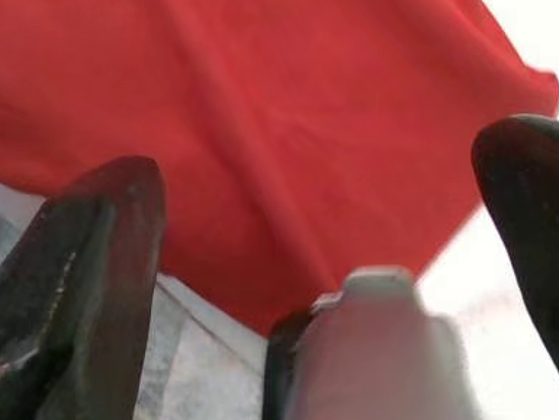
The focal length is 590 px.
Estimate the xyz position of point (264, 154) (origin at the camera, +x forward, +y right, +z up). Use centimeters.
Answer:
(35.3, -0.9, 3.4)

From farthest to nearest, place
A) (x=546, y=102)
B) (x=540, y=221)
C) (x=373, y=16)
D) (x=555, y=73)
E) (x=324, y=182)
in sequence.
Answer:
1. (x=555, y=73)
2. (x=546, y=102)
3. (x=324, y=182)
4. (x=373, y=16)
5. (x=540, y=221)

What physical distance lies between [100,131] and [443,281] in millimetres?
372

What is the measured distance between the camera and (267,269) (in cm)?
41.4

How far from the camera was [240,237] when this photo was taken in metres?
0.39

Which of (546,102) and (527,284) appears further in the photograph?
(546,102)

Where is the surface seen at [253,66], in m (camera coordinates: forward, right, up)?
(0.328, -0.015, 0.082)

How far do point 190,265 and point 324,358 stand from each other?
310 mm

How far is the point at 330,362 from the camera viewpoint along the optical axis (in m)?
0.10

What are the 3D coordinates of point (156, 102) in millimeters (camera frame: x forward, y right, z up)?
(315, -67, 59)

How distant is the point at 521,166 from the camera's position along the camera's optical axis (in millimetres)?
85

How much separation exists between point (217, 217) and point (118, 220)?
0.30 meters

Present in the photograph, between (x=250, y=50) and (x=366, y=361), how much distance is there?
25.4 cm

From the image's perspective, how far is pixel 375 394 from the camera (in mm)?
90

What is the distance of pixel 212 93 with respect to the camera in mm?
317

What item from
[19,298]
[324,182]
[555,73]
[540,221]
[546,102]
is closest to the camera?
[19,298]

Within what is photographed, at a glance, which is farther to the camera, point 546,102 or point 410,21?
point 546,102

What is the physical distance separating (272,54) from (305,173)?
90 millimetres

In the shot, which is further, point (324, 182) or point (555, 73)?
point (555, 73)

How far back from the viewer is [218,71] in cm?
31.1

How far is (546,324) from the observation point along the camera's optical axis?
8.4cm

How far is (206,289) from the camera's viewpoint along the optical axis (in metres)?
0.44

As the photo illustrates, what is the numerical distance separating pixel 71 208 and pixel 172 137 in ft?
0.87
